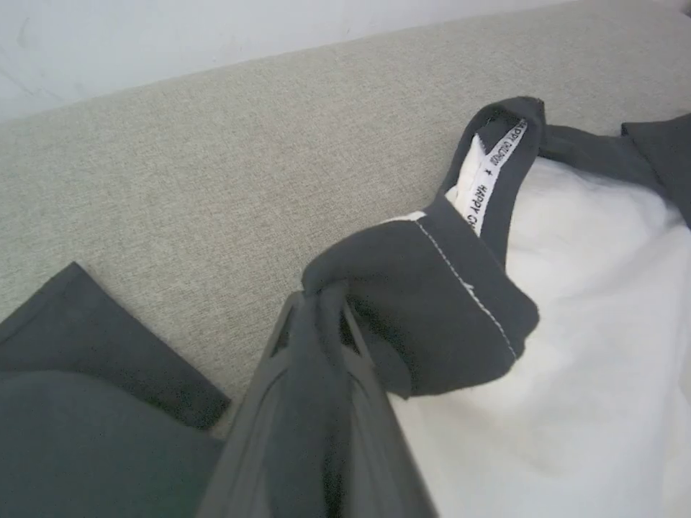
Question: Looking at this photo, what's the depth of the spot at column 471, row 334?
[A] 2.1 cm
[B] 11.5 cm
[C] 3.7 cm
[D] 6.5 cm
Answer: [B]

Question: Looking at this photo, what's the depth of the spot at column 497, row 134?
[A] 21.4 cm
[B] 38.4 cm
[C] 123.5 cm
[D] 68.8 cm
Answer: [A]

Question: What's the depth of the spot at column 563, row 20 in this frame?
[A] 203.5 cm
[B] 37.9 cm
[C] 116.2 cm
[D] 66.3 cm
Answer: [B]

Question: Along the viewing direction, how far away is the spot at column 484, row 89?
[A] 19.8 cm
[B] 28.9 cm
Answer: [B]

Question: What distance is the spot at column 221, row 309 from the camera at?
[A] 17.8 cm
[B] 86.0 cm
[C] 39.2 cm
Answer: [A]

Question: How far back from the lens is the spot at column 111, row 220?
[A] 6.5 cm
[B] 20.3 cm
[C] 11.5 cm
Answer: [B]

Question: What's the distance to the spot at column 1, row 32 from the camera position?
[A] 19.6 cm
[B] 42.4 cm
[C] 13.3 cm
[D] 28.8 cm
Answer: [D]

